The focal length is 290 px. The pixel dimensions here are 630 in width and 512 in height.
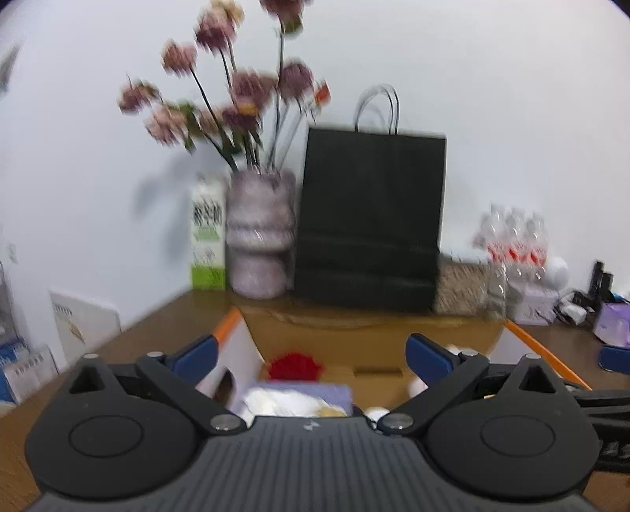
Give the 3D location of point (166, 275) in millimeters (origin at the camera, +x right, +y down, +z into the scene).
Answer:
(-386, 32, 711)

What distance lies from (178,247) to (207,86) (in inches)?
16.26

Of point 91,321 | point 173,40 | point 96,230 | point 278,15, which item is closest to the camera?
point 278,15

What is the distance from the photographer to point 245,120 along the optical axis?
41.3cm

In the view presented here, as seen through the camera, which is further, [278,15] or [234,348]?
[278,15]

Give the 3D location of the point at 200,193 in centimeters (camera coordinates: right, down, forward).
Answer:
(-22.4, -13.9, 54.6)

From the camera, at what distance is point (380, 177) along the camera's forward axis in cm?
49.0

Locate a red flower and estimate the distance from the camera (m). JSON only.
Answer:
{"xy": [293, 366], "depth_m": 0.282}

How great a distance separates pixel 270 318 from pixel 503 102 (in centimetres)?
68.6

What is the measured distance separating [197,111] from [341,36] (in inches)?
14.54

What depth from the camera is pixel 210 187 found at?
55.3 centimetres

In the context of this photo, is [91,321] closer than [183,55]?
No

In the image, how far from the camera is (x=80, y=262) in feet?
2.48

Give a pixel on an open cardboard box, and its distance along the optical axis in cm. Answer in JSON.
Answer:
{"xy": [374, 338], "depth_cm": 31.8}

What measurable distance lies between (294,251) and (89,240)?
692 mm

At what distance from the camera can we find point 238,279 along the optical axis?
1.869 ft

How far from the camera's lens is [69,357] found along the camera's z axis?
85.0 centimetres

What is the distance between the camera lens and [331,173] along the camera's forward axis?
50.1cm

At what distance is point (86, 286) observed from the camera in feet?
2.53
